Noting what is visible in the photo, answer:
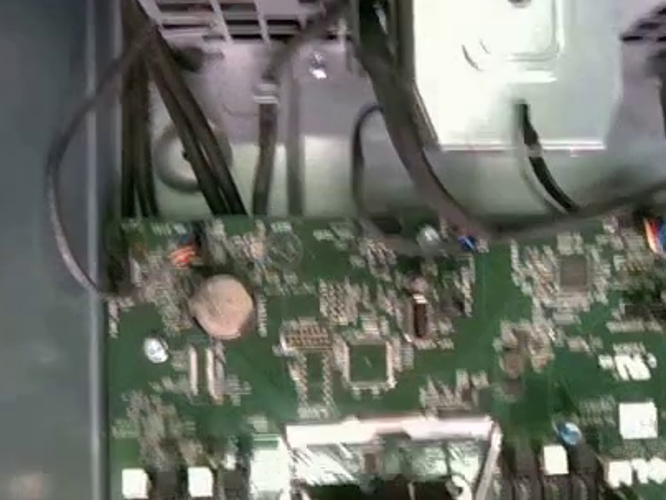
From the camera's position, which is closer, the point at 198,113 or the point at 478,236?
the point at 478,236

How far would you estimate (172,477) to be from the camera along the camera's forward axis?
0.678ft

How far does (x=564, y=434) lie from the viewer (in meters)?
0.221

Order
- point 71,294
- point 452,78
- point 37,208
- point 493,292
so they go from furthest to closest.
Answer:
point 493,292 > point 71,294 > point 37,208 > point 452,78

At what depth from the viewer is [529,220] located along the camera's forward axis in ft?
0.731

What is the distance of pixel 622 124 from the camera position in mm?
243

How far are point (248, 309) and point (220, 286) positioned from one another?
0.012 meters

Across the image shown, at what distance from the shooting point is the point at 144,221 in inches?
8.87

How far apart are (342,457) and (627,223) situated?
130 millimetres

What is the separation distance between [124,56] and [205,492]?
13.9 cm

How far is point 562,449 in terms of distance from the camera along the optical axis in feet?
0.690

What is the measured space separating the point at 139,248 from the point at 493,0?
0.141 metres

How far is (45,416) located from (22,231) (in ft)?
0.168

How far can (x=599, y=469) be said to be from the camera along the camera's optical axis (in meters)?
0.218

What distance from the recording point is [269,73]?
0.237 meters

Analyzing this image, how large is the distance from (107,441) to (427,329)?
0.375ft

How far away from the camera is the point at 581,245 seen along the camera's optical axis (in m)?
0.229

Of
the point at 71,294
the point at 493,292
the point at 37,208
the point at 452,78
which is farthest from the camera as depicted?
the point at 493,292

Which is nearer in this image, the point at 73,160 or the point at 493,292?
the point at 73,160

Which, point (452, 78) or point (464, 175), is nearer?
point (452, 78)

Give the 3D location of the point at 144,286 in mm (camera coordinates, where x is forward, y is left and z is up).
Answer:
(225, 64, -12)

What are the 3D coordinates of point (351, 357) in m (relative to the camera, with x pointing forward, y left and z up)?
(0.226, -0.007, -0.037)

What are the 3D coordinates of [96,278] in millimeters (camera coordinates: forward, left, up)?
(216, 77, -9)
